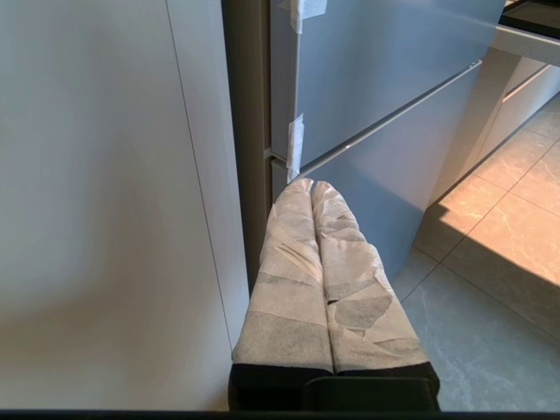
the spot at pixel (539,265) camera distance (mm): 1397
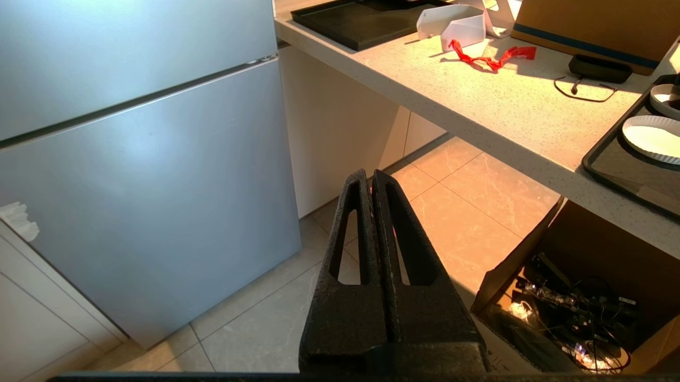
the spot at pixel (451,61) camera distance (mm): 649
